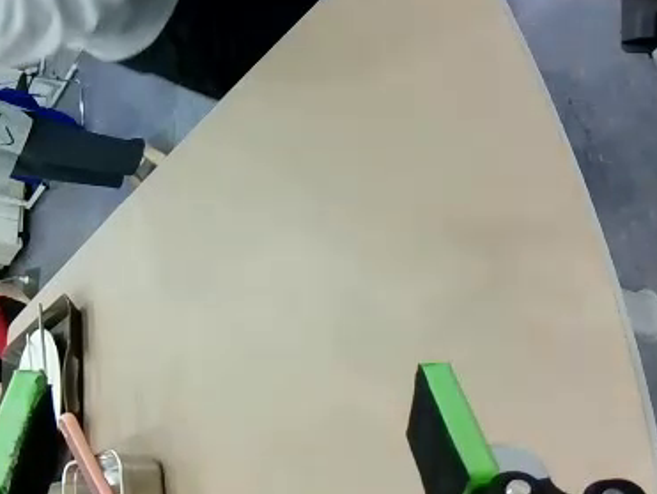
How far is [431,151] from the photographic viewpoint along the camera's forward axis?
0.462 meters

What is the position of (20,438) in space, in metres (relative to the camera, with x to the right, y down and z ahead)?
(-0.058, 0.038, 0.109)

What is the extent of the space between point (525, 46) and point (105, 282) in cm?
65.6

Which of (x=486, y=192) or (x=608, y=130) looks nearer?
(x=486, y=192)

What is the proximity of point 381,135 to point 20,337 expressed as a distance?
2.875 ft

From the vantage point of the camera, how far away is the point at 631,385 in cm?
32.1

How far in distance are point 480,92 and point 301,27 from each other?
24.4 centimetres

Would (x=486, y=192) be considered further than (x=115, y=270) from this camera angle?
No

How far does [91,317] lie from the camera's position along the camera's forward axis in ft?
2.873

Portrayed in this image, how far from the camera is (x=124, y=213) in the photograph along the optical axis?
0.846m

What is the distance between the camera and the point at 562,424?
0.347m

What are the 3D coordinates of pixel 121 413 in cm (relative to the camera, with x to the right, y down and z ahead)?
(-25.3, 21.0, 75.0)

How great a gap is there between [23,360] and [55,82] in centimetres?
365.1

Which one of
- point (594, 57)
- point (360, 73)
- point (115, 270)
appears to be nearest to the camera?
point (360, 73)

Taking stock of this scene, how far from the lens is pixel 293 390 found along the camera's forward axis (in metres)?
0.527

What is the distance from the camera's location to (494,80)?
427mm

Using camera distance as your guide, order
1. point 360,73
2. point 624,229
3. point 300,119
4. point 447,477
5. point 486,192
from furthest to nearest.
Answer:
point 624,229 > point 300,119 > point 360,73 > point 486,192 > point 447,477

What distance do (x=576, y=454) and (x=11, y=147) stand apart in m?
2.543

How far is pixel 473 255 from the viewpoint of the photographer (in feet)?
1.370

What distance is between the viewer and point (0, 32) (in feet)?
1.891

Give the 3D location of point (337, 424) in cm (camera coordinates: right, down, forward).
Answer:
(0.9, 13.6, 48.2)

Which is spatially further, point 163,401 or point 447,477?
point 163,401

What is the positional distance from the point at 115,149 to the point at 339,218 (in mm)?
2406
